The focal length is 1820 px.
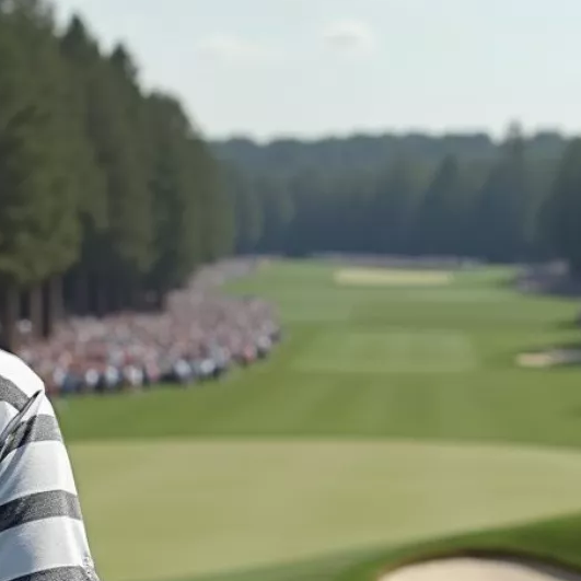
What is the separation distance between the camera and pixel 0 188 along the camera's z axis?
64.8 m

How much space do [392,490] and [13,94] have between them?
36.6m

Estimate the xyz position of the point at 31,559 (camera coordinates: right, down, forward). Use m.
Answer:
(-0.37, 0.39, 2.59)

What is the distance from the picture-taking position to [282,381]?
60937mm

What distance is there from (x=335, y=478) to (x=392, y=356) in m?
39.4

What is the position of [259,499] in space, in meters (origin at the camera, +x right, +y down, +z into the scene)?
(-0.52, 3.57, 30.92)

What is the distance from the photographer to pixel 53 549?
2.62 m

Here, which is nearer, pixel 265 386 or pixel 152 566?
pixel 152 566

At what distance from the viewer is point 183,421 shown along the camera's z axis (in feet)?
155

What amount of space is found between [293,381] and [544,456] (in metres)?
23.6

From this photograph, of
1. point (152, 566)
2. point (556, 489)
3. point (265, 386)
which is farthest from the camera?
point (265, 386)

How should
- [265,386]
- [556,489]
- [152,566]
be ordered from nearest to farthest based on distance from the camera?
[152,566] → [556,489] → [265,386]

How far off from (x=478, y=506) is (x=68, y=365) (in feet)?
104

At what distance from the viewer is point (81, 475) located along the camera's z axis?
33906mm

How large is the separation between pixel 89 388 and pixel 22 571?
56037mm

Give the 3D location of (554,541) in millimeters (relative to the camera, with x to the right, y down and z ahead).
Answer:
(2927, 2779, 20072)

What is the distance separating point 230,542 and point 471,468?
10.2 m

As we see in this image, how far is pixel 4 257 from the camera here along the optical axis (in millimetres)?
64297

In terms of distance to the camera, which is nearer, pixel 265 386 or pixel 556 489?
pixel 556 489

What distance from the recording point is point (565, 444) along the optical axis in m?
41.1

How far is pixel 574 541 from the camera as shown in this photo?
20.0m

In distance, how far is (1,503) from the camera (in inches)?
103
